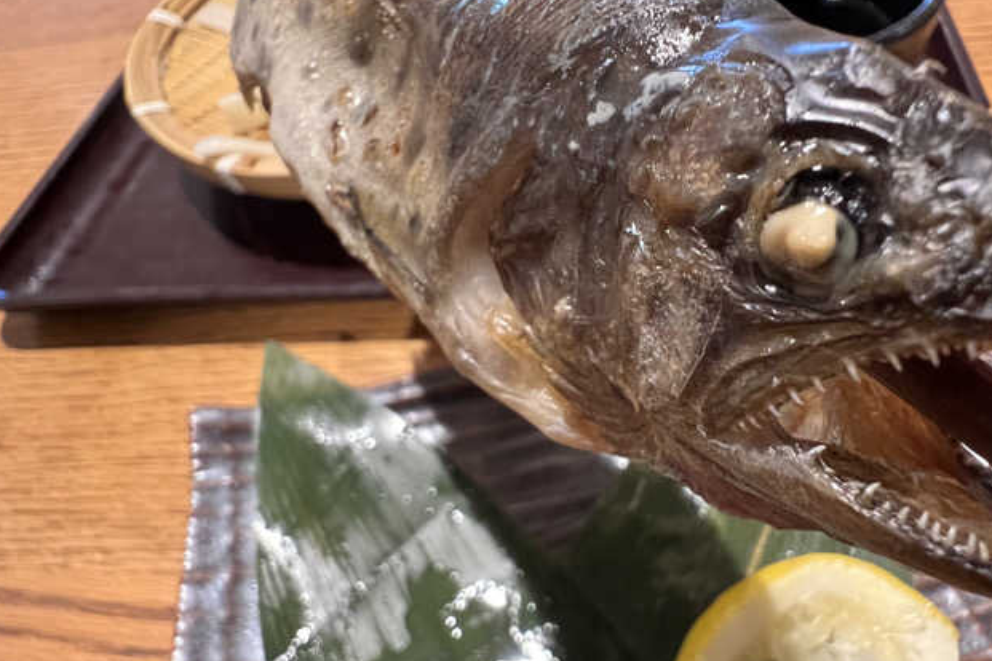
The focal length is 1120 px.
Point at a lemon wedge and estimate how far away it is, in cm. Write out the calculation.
Pixel: (813, 642)
Edges: (676, 660), (956, 629)
Size in the image = sqrt((956 - 676)^2 + (660 - 629)^2) = 282 px
Physical size: about 6.0 cm
Depth = focal length * physical size / size in the image = 1120 * 6.0 / 282 = 23.8 cm
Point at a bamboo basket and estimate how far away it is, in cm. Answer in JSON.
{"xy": [206, 77], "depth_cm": 36.3}
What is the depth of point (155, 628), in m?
0.267
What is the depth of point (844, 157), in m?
0.163
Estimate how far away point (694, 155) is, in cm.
17.5
